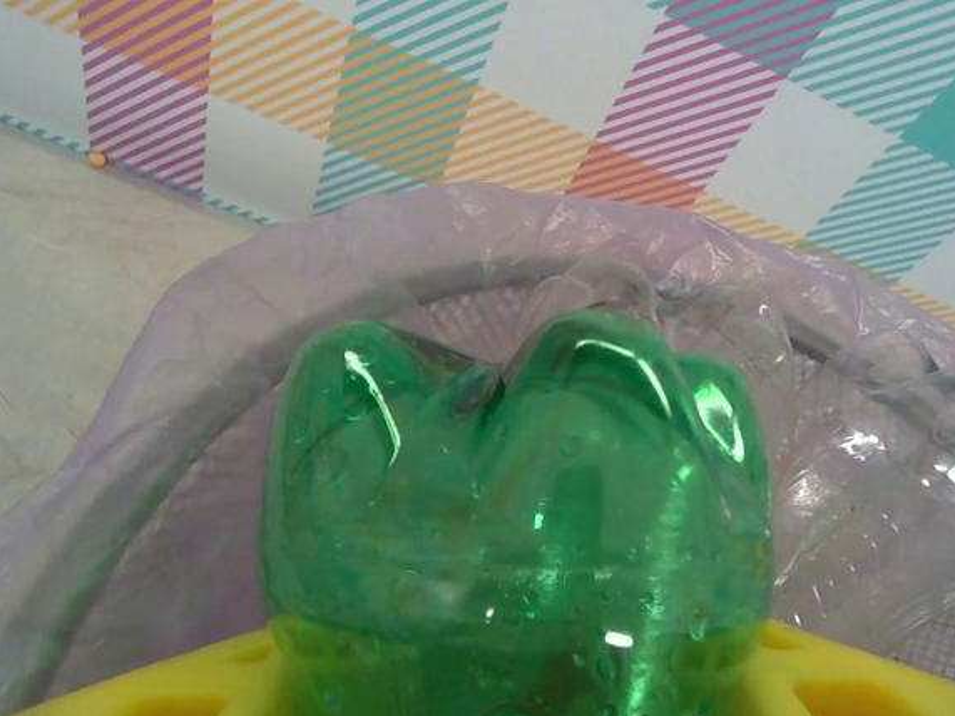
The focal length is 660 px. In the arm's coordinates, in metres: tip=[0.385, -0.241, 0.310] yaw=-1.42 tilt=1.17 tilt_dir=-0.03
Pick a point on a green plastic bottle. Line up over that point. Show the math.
Green plastic bottle: pixel (515, 536)
Spot straight below the gripper: (501, 652)
Gap right in the image ~ -0.012 m, after correcting for the viewing angle (in raw pixels, the point is right of the landing spot)
Gap up in the image ~ 0.001 m
Image right, in the arm's axes = (cos(yaw), sin(yaw)) = (cos(-1.42), sin(-1.42)) = (0.150, -0.989)
Image up, in the arm's axes = (-sin(yaw), cos(yaw)) = (0.989, 0.150)
Move = gap right * image right + gap up * image up = -0.012 * (0.150, -0.989) + 0.001 * (0.989, 0.150) = (-0.001, 0.012) m
Target = tip + move = (0.385, -0.241) + (-0.001, 0.012) = (0.384, -0.229) m
Distance to move = sqrt((-0.001)**2 + 0.012**2) = 0.012 m
Lined up to begin with (within 0.02 m)? 0.012 < 0.02, so yes
